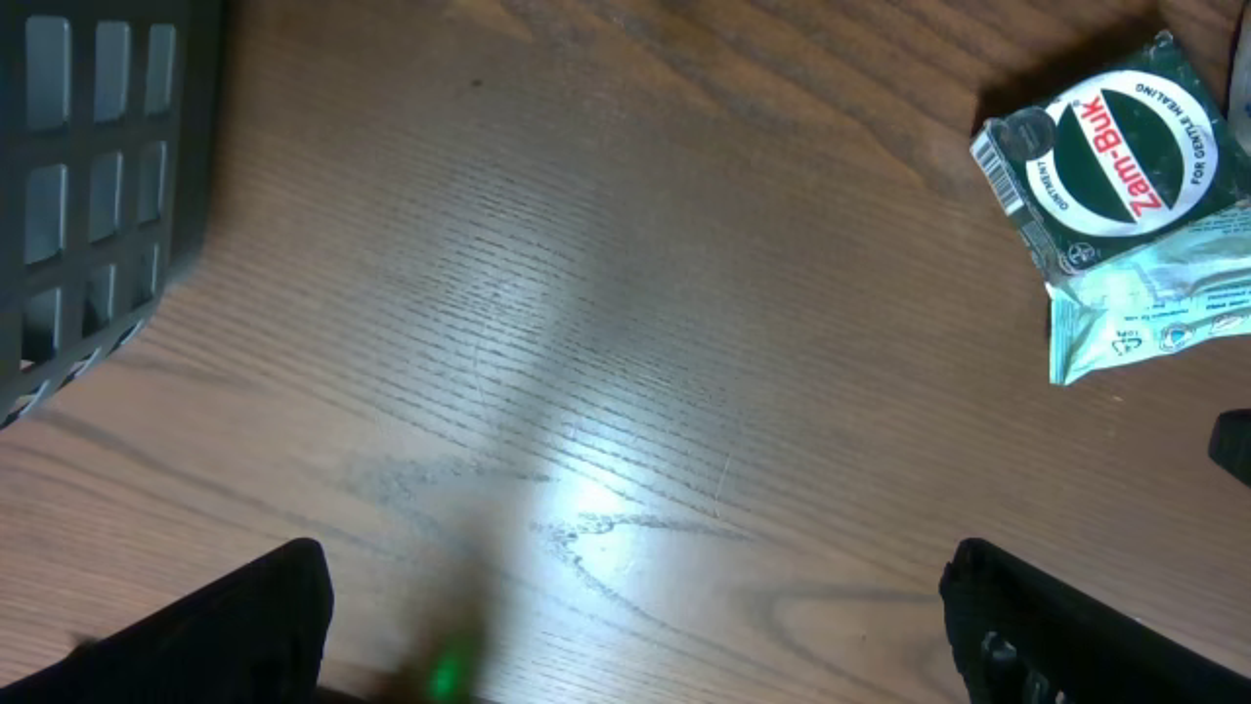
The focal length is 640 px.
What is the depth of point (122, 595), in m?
0.35
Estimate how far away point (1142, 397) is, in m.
0.28
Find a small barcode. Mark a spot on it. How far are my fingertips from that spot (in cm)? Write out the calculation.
Where the fingertips would meet: at (623, 578), depth: about 9.5 cm
Small barcode: at (984, 149), depth: about 23.2 cm
Forward = object depth - fingertip depth = 23.2 - 9.5 = 13.7 cm
Right of the fingertips: about 13.1 cm
Down from the fingertips: about -10.9 cm
Straight-line distance = sqrt(forward^2 + right^2 + down^2) = sqrt(13.7^2 + 13.1^2 + (-10.9)^2) = 21.9 cm
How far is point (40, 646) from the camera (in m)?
0.36
